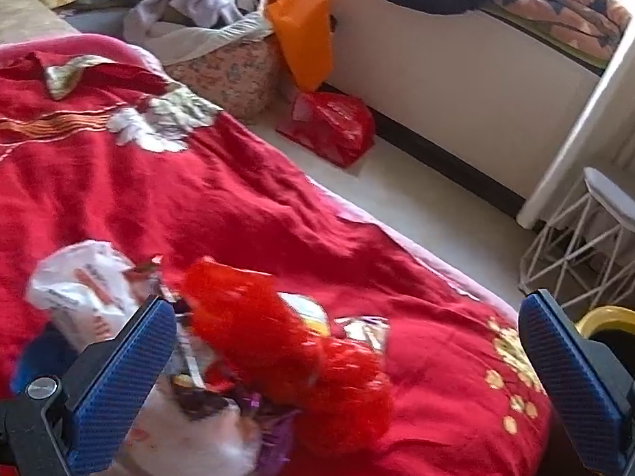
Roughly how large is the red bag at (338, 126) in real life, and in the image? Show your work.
Physical size ≈ 32.0 cm
Opposite edges: (295, 102), (371, 145)
Size in the image = sqrt((371 - 295)^2 + (145 - 102)^2) = 87 px
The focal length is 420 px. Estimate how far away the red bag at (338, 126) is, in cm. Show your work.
Distance from the camera = focal length * physical size / size in the image = 420 * 32.0 / 87 = 154.5 cm
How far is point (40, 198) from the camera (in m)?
0.308
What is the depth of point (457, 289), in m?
0.394
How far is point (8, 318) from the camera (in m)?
0.203
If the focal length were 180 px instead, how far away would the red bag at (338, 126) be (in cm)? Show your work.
Distance from the camera = focal length * physical size / size in the image = 180 * 32.0 / 87 = 66.2 cm
